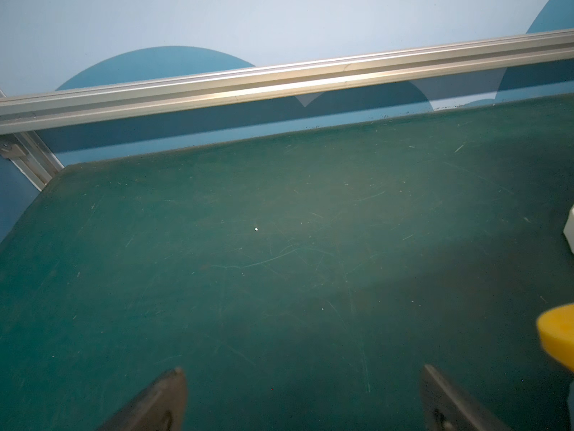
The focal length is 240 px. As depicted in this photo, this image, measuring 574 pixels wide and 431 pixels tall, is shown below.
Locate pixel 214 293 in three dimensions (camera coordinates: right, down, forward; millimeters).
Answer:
(-61, 63, 207)

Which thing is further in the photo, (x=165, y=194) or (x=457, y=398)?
(x=165, y=194)

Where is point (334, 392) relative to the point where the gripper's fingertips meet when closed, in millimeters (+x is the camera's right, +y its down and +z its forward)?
(24, 50, 55)

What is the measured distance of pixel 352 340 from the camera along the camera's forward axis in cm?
16.7

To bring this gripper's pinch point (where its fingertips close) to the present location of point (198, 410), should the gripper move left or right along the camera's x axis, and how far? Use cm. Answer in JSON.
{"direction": "left", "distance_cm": 6.2}

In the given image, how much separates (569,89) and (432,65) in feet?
1.029

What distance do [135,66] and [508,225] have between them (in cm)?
46.7

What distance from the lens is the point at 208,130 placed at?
1.292 ft

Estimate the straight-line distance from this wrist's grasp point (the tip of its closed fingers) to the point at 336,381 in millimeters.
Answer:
79

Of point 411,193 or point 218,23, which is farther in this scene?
point 218,23

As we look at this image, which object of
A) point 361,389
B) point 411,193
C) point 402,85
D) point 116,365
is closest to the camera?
point 361,389

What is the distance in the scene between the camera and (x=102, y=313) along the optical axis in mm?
208

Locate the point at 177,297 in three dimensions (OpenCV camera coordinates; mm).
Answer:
(-93, 66, 209)

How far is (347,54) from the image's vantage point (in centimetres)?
36.6

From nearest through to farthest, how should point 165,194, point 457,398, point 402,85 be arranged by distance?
point 457,398 → point 165,194 → point 402,85

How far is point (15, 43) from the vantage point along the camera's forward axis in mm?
312

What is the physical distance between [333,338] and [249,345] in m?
0.061

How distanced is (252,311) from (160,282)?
92 millimetres

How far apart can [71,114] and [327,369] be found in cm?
40.0

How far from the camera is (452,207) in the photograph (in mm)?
247

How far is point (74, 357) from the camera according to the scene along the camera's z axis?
0.184 metres

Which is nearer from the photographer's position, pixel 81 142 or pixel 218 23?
pixel 218 23

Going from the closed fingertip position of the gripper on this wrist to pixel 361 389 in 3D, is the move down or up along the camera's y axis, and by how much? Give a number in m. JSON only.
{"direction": "down", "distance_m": 0.048}

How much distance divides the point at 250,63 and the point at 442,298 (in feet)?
1.164

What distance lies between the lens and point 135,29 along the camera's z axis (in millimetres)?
316

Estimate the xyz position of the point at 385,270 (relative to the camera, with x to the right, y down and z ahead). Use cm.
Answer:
(8.7, 4.6, 20.3)

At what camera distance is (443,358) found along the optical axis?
0.151 m
